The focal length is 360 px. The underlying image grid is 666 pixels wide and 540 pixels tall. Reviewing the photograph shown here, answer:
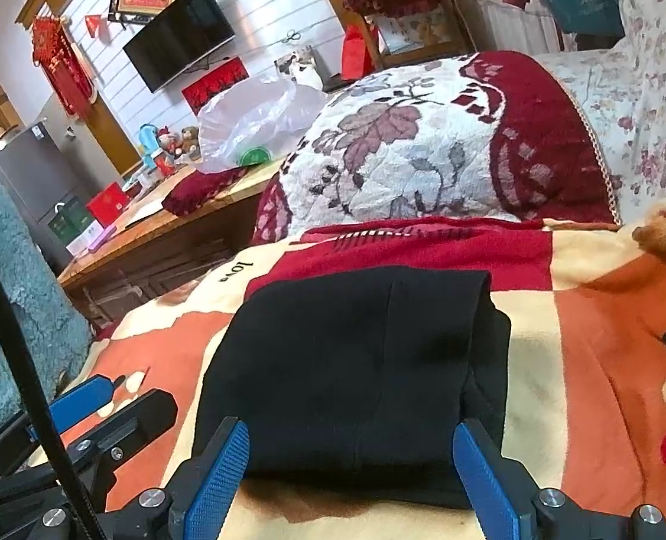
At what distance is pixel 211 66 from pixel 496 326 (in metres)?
2.289

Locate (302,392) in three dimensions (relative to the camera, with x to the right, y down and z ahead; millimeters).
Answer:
(-19, 75, 215)

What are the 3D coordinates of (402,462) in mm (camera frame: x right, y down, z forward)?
(34, 93, 157)

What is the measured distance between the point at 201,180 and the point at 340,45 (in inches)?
50.72

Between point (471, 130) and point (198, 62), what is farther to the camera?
point (198, 62)

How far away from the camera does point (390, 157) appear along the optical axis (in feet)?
1.494

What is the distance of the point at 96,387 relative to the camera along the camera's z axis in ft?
0.575

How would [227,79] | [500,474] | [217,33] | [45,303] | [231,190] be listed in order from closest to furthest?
[500,474] < [45,303] < [231,190] < [217,33] < [227,79]

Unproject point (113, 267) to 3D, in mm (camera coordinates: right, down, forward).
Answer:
(-770, -40, 1124)

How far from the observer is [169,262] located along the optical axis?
1037 millimetres

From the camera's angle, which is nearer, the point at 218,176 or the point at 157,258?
the point at 218,176

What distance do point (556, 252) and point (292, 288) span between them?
9.49 inches

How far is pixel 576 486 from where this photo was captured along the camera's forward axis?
0.151 metres

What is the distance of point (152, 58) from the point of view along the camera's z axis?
5.899 ft

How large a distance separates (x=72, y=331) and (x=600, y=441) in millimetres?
700

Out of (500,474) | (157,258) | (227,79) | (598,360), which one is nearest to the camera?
(500,474)

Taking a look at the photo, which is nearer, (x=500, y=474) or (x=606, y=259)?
(x=500, y=474)

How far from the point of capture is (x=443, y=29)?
1140mm

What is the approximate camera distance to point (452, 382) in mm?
177

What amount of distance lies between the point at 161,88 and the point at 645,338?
99.47 inches

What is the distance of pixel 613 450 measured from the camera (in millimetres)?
157

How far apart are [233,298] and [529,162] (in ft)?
1.245

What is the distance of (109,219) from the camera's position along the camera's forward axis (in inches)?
60.11
